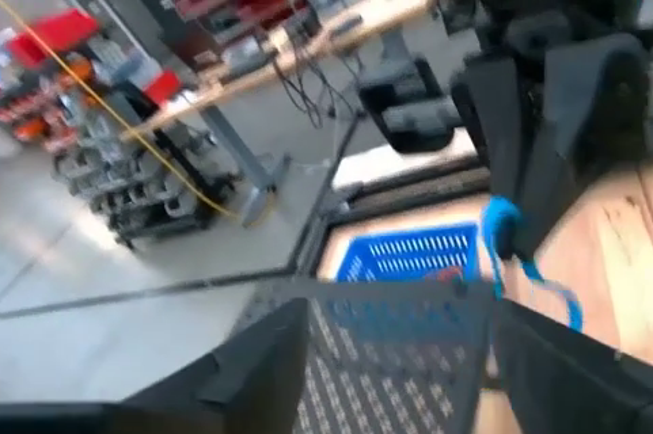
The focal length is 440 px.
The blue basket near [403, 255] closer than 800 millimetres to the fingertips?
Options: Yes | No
Yes
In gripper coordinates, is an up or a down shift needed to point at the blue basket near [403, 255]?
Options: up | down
down
